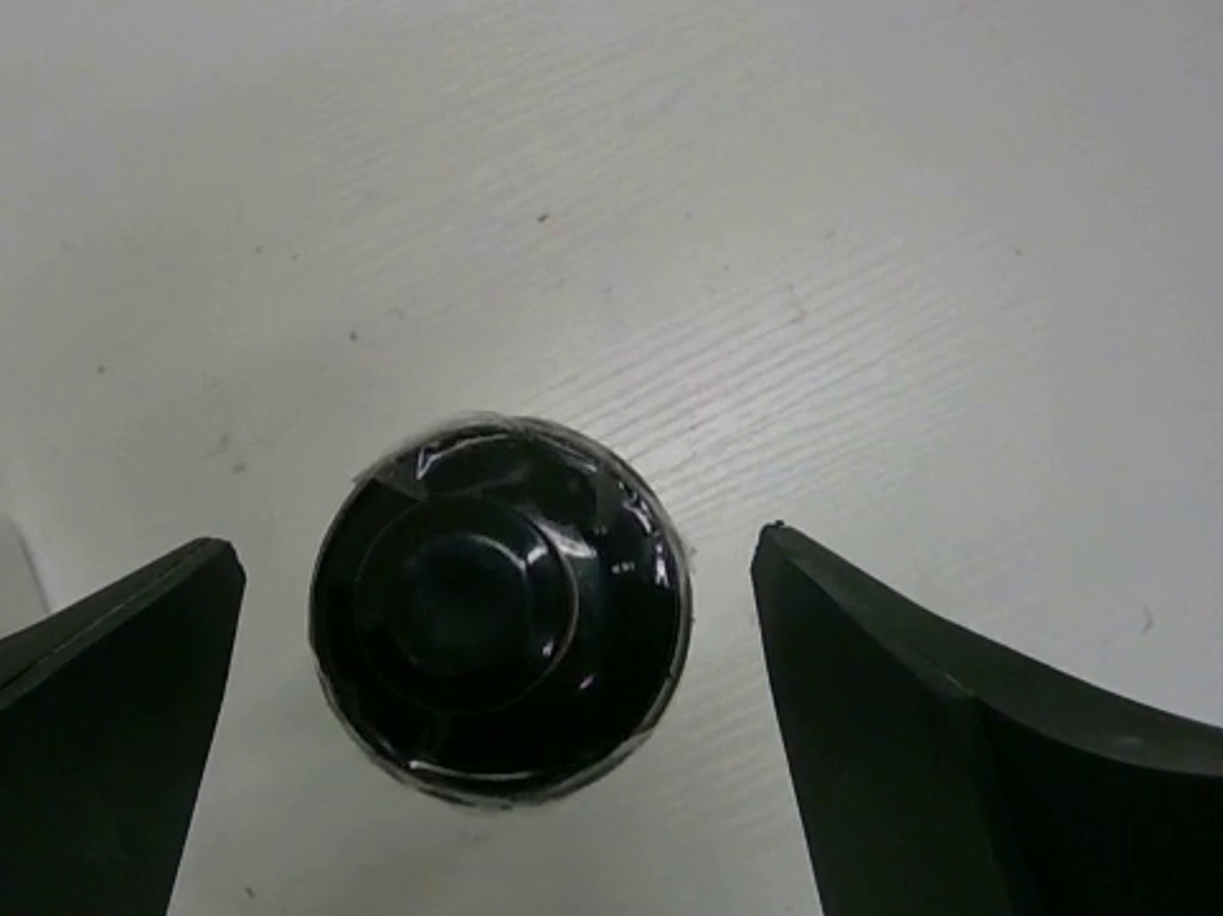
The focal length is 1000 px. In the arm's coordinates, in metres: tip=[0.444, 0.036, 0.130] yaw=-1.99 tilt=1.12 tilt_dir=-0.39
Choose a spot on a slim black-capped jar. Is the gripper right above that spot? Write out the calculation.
Slim black-capped jar: at (503, 589)
Spot straight below the gripper: (493, 556)
Error right in the image ~ 0.004 m
Error up in the image ~ -0.007 m
Image right, in the arm's axes = (cos(yaw), sin(yaw)) = (cos(-1.99), sin(-1.99)) = (-0.407, -0.913)
Image up, in the arm's axes = (-sin(yaw), cos(yaw)) = (0.913, -0.407)
Move = error right * image right + error up * image up = 0.004 * (-0.407, -0.913) + (-0.007) * (0.913, -0.407) = (-0.008, -0.001) m
Target = tip + move = (0.444, 0.036) + (-0.008, -0.001) = (0.436, 0.035) m
Length of the move = sqrt((-0.008)**2 + (-0.001)**2) = 0.008 m
Lined up (within 0.02 m)? 0.008 < 0.02, so yes
